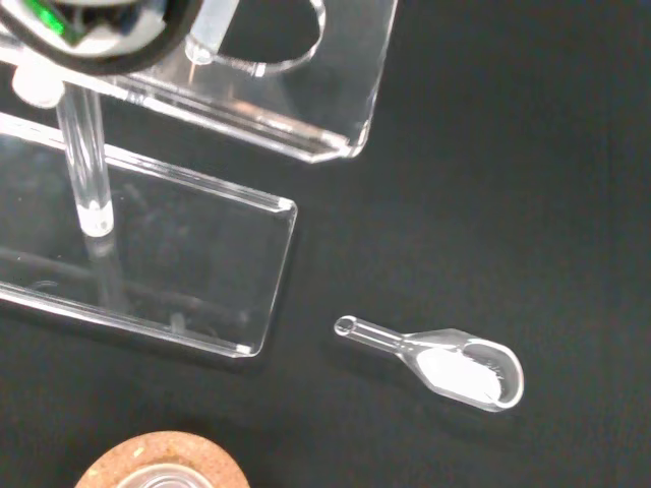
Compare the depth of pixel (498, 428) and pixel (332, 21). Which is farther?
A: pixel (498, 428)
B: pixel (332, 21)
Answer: A
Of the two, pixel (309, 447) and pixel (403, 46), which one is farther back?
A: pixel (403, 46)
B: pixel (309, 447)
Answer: A
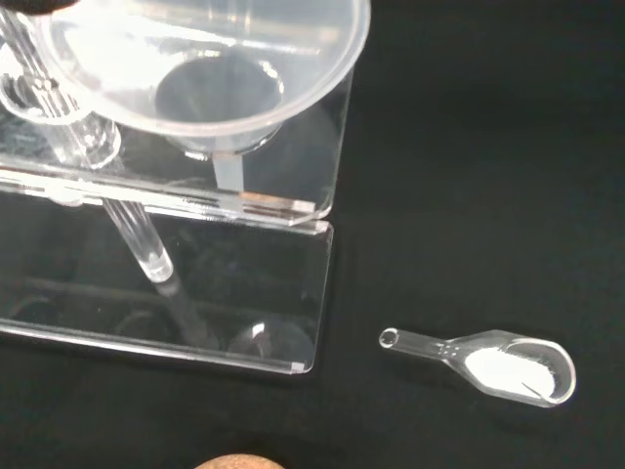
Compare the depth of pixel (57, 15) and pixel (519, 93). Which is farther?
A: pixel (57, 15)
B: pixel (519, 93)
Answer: B
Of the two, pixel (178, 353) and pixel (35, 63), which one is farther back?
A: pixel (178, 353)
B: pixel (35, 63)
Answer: A
